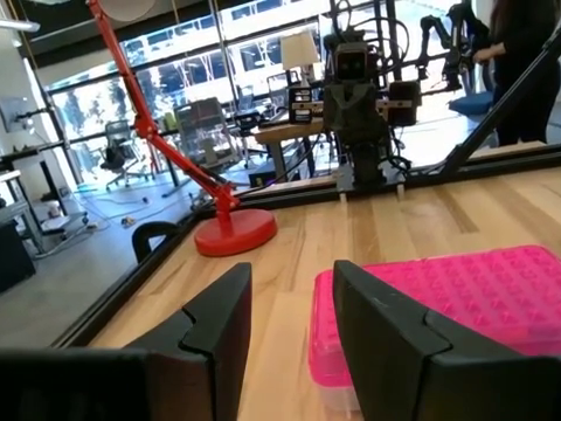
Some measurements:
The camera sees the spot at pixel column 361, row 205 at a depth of 70.8 centimeters.
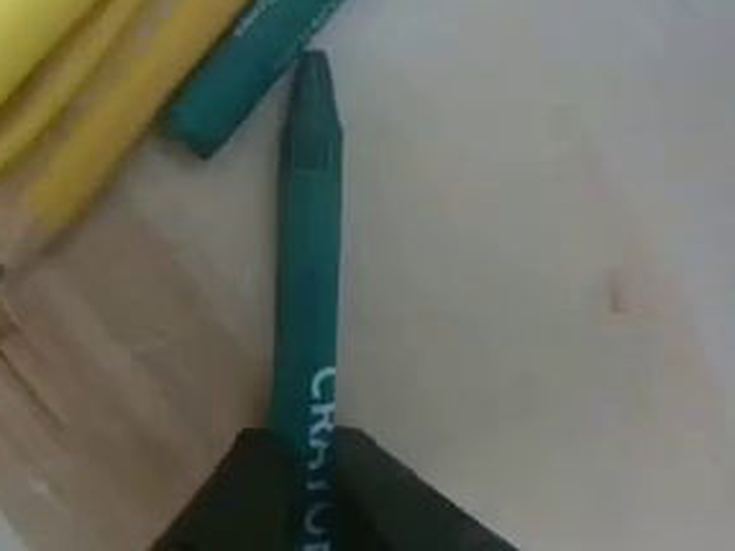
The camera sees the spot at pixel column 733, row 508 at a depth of 11.4 centimeters.
